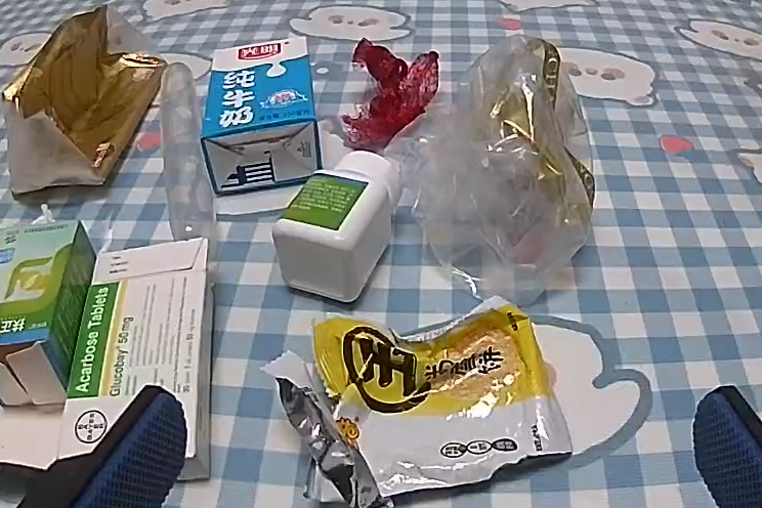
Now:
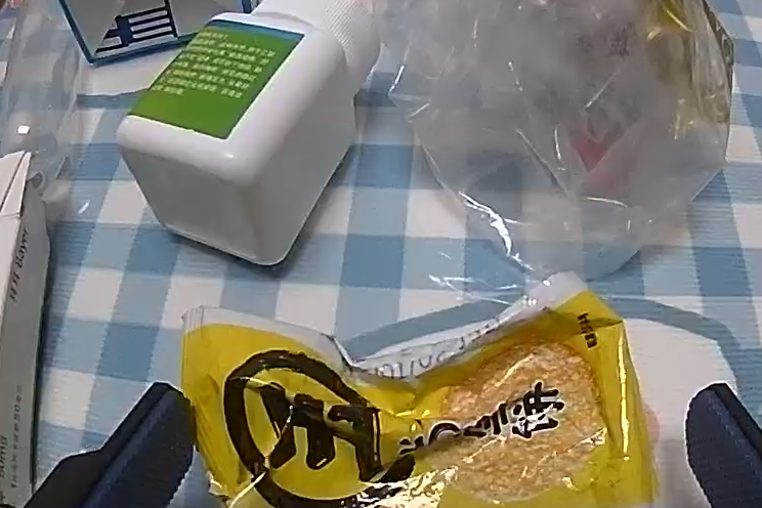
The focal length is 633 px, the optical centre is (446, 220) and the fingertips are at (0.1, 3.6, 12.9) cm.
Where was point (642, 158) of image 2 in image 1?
[545, 243]
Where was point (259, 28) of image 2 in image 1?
[343, 178]
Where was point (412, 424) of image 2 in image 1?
[429, 362]
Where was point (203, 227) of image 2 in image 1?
[313, 280]
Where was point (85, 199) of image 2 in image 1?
[228, 271]
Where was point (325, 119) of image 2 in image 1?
[377, 227]
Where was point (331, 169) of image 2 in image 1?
[378, 256]
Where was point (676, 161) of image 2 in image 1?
[564, 244]
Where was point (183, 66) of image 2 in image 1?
[306, 195]
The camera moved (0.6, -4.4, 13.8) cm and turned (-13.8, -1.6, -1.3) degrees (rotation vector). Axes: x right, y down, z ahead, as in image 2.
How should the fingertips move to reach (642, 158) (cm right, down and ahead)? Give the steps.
Match in image 1: (545, 243)
Lens distortion: too large to triangulate
Depth by eye ≈ 14.3 cm
Right of the camera ≈ 4.6 cm
Down from the camera ≈ -1.5 cm
From the fingertips = (right, down, depth) − fingertips = (4.6, -1.5, 14.3) − (0.1, 3.6, 12.9) = (4.5, -5.1, 1.4) cm
Between the fingers? no
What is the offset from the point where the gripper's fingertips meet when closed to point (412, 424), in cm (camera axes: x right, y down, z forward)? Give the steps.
Match in image 1: (429, 362)
Lens distortion: small
Corrected for the turn = (429, 362) rotated by (13.8, 1.6, 1.3) degrees = (446, 207)
Shift in y = 207 − 424 = -217 px
Pixels from centre = 207 − 220 = -13 px
Depth = (focal length × move down − pixels from centre × move ahead) ÷ shift = (633 × (-4.4) − (-13) × 13.8) ÷ (-217) = (-2785.2 − (-179.4)) ÷ (-217) = -2605.8 ÷ (-217) = 12.0 cm
Right of the camera = (x − centre x) × depth ÷ focal length = (412 − 446) × 12.0 ÷ 633 = -0.6 cm
Down from the camera = (y − centre y) × depth ÷ focal length = (424 − 220) × 12.0 ÷ 633 = 3.9 cm
From the fingertips = (right, down, depth) − fingertips = (-0.6, 3.9, 12.0) − (0.1, 3.6, 12.9) = (-0.7, 0.3, -0.9) cm
Between the fingers? yes
